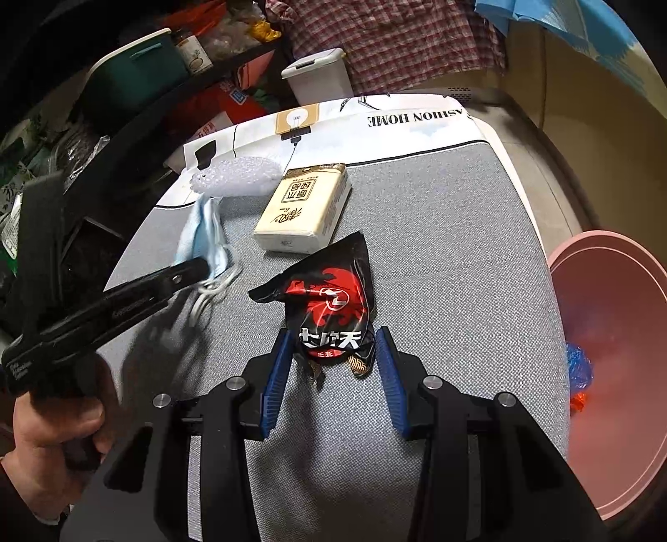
Query: 40 cm: is point (271, 76) farther than that from the camera? (Y/N)
Result: Y
Query: how far is point (164, 355) from point (492, 320) in real life
Result: about 23.1 cm
Query: I'd like the distance from the camera to point (164, 355).
Result: about 17.0 cm
Query: depth of point (355, 381)
Result: about 12.0 cm
Query: How far is point (420, 385) from me, looking through this camera?
Result: about 7.4 cm
Query: Tell me how far into the scene point (492, 320) sits, measured from the camera.
Result: about 10.7 cm
Query: Between point (121, 304) and point (429, 406), which is further from where the shot was taken?
Result: point (121, 304)
